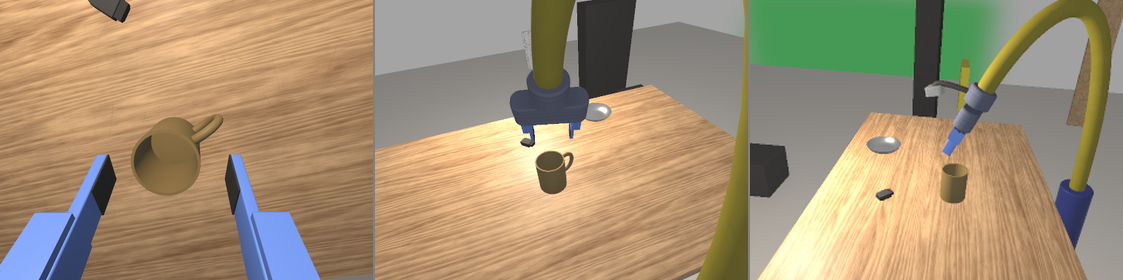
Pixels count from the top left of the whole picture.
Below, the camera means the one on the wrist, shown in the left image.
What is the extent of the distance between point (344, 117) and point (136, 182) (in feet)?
0.950

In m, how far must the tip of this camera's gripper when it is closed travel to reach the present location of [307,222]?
0.269

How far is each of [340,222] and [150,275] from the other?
1.007 ft

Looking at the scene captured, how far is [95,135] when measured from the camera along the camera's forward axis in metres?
0.275

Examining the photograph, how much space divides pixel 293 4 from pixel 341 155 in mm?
198

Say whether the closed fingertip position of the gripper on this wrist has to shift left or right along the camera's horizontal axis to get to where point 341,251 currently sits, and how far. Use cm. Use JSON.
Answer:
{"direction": "right", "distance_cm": 24.6}

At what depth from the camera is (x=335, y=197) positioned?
11.06 inches

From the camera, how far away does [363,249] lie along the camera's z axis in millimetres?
300

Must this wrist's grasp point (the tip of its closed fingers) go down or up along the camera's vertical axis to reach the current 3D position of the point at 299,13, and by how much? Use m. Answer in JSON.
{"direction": "up", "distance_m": 0.162}

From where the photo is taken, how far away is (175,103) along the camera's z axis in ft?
0.847

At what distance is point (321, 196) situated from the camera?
28.2 centimetres

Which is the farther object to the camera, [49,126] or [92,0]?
[49,126]

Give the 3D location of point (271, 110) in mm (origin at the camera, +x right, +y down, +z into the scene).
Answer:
(109, -38, 255)

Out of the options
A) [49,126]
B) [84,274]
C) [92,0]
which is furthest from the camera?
[84,274]

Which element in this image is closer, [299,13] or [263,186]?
[299,13]

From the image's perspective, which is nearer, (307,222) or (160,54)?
(160,54)

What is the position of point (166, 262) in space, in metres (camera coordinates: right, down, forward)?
(-0.033, 0.199, 0.324)

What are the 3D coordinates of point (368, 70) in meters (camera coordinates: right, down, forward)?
(0.217, -0.083, 0.238)

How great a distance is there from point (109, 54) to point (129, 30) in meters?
0.038

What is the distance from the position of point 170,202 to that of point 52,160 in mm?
180

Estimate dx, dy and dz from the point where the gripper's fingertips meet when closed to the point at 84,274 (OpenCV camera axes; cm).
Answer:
(-16.3, 21.0, 20.6)

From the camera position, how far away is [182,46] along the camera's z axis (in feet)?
0.789

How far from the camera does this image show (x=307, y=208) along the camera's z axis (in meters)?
0.287

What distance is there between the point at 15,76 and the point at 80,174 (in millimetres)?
152

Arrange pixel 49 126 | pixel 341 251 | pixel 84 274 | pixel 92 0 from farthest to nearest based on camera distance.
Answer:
pixel 84 274 → pixel 341 251 → pixel 49 126 → pixel 92 0

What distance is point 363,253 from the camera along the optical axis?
30.2 centimetres

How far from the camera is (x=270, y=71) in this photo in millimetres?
243
